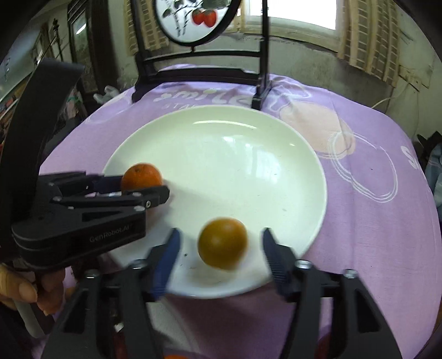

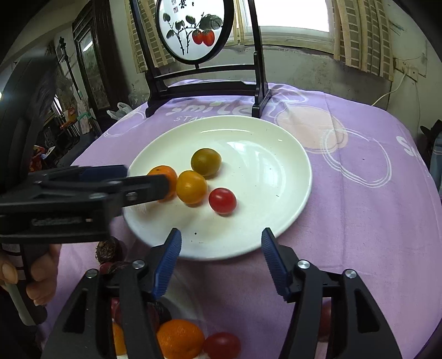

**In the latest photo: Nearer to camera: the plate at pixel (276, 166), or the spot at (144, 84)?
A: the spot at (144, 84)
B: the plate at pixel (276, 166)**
B

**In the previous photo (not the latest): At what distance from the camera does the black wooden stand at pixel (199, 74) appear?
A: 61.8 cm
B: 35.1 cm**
B

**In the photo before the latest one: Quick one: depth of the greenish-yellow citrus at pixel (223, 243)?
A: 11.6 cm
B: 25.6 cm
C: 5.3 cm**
A

